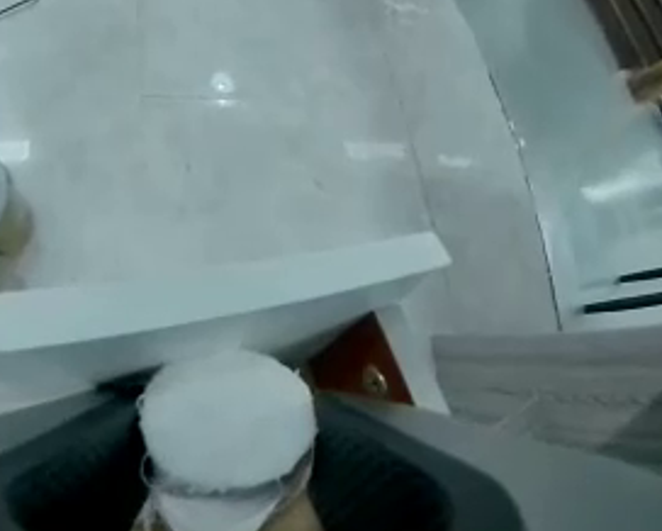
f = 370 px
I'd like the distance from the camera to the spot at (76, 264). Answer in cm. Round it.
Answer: 56 cm.
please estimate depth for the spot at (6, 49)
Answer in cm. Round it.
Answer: 48 cm.
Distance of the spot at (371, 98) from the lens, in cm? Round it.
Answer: 94 cm.
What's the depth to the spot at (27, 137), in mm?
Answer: 515 mm.
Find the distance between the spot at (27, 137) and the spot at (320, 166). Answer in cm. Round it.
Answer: 64 cm.
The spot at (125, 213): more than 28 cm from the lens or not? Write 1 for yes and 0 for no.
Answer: 1
